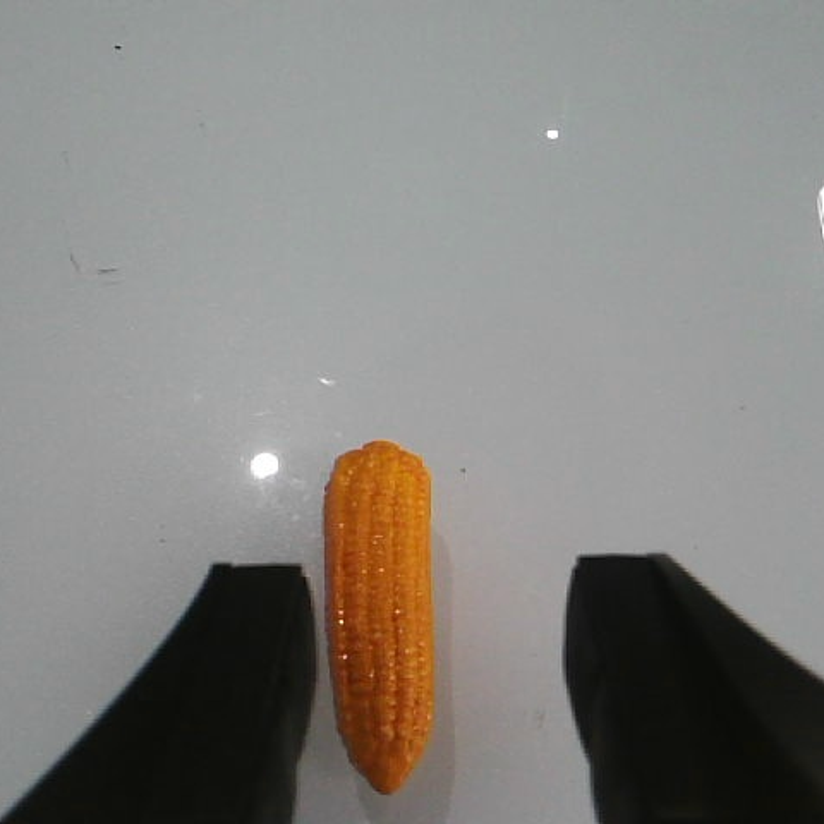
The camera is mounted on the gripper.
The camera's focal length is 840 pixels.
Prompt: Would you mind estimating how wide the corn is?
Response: 0.040 meters.

